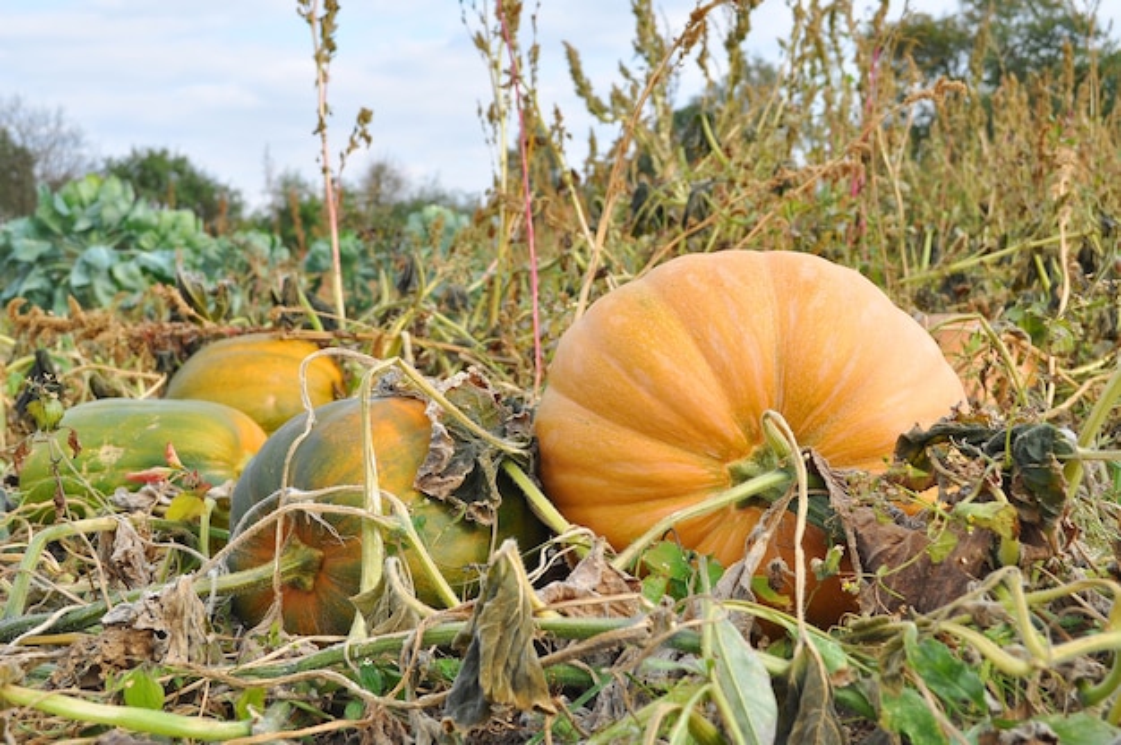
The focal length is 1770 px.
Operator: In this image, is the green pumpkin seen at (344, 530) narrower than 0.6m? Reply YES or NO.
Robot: YES
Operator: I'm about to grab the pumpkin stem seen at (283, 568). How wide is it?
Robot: The physical width of the pumpkin stem seen at (283, 568) comes out to 0.02m.
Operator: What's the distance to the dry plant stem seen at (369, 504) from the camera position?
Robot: The distance between the lens and the dry plant stem seen at (369, 504) is 1.35m.
